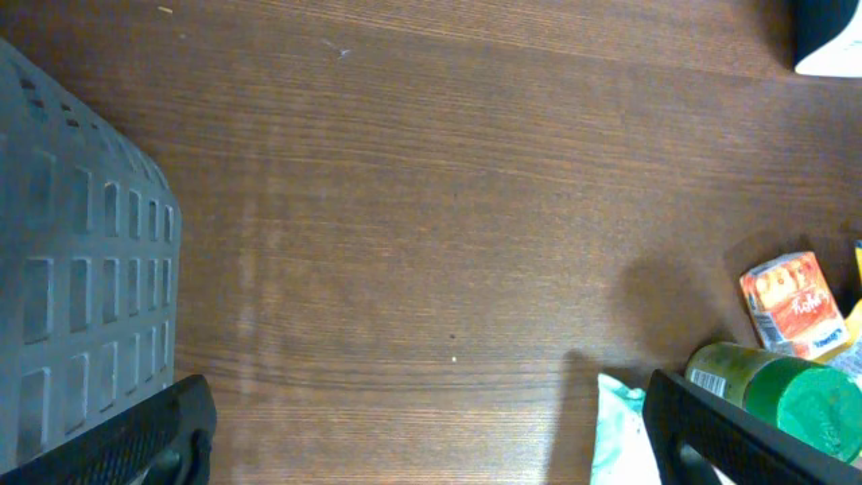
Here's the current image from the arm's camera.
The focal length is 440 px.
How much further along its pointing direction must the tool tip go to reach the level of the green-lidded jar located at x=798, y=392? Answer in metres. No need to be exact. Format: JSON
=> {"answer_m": 0.13}
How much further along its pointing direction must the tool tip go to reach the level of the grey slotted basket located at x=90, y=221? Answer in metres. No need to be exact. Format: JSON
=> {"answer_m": 0.10}
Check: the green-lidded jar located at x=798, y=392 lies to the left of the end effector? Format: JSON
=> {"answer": false}
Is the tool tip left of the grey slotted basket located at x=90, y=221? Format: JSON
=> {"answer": false}
